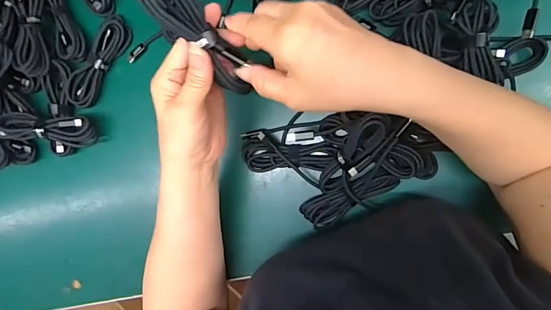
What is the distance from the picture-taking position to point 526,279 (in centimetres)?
22.3

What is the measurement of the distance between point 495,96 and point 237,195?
30.1 centimetres

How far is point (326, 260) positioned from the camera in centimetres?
32.2

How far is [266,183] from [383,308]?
0.679 feet

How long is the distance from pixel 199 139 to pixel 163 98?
4.4 centimetres

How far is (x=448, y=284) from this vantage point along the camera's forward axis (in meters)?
0.236

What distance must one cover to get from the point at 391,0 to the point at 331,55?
177mm

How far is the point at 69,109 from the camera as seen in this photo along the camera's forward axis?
0.460 metres

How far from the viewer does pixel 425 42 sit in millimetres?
341

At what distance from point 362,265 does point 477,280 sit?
0.091m

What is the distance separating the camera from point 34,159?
18.79 inches

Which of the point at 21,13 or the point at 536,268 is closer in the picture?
the point at 536,268

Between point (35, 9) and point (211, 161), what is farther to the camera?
point (35, 9)

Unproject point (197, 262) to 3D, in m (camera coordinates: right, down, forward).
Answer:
(-0.080, 0.111, 0.376)

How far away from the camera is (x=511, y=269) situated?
23.5 centimetres

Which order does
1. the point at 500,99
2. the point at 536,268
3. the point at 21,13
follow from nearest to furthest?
the point at 536,268, the point at 500,99, the point at 21,13

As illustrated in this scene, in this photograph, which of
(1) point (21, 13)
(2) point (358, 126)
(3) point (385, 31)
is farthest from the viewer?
(1) point (21, 13)

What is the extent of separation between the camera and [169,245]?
0.366m

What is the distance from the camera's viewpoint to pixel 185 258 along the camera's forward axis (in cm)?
37.0

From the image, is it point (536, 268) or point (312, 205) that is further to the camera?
point (312, 205)

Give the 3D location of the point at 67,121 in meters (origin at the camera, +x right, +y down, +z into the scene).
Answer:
(-0.241, -0.039, 0.432)

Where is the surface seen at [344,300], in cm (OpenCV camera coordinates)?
(5.4, 11.3, 27.9)

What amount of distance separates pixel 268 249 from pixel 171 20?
0.273 metres
